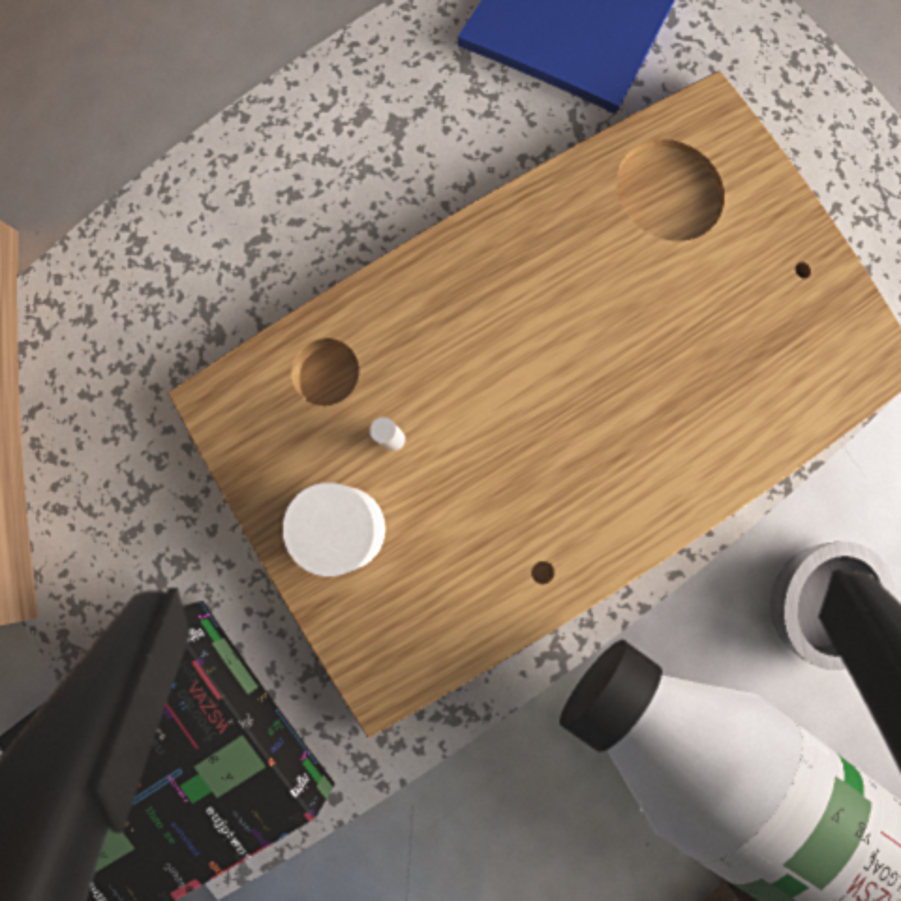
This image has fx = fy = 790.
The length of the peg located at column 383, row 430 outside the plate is 0.024 m.
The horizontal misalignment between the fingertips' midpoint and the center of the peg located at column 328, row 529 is 0.046 m.
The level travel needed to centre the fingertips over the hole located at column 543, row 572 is 0.014 m.
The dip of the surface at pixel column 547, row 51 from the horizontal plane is 0 degrees.
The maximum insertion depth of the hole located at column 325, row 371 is 0.010 m.
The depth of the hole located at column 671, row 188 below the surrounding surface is 0.005 m.
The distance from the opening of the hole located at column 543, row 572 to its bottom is 0.006 m.
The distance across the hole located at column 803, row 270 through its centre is 0.006 m.
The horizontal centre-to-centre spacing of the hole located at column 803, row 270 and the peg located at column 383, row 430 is 0.141 m.
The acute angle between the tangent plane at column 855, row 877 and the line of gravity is 89 degrees.
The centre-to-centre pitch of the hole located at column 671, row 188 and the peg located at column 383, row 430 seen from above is 0.119 m.
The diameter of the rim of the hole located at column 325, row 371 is 0.021 m.
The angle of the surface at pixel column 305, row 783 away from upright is 0 degrees.
